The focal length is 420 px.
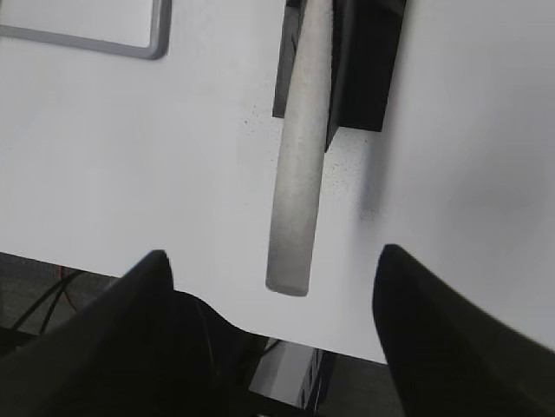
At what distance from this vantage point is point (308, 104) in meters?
0.164

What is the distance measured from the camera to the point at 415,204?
1.006 feet

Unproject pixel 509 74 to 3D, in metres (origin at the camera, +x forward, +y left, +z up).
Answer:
(0.274, -0.147, 0.075)

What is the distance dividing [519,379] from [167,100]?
30.3 centimetres

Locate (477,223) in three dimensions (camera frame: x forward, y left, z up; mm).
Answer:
(302, -140, -22)

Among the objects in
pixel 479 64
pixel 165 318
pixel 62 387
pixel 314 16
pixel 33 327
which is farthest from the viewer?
pixel 33 327

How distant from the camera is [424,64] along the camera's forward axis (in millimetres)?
282

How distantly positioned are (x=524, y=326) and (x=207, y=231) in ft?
0.816

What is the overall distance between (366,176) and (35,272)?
133.1 centimetres

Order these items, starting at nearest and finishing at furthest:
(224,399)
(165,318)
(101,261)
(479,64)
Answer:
(165,318)
(479,64)
(101,261)
(224,399)

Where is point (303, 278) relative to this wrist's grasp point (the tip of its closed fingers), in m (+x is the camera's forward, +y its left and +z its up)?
(0.058, -0.012, -0.011)

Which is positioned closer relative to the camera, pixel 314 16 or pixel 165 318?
pixel 165 318

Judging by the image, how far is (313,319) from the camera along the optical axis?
0.348 m

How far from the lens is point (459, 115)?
286mm

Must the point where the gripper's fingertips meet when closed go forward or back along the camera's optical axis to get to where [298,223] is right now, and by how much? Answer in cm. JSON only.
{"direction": "forward", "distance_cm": 5.0}

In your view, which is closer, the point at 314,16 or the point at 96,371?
the point at 96,371

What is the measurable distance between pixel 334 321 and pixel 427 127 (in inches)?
6.61

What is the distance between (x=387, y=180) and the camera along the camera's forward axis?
306mm

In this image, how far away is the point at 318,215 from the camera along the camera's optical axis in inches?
12.71

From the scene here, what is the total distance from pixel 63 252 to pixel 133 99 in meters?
0.155

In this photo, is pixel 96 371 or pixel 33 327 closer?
pixel 96 371

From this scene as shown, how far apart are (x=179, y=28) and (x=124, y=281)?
0.837 ft

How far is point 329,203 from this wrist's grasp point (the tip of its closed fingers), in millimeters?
202

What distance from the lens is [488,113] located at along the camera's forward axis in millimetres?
282

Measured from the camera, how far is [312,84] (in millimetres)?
163

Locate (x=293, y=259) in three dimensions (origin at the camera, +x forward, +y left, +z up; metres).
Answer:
(0.174, -0.006, -0.027)

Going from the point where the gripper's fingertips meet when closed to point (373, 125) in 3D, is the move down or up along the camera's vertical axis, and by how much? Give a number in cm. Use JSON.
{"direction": "up", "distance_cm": 7.2}
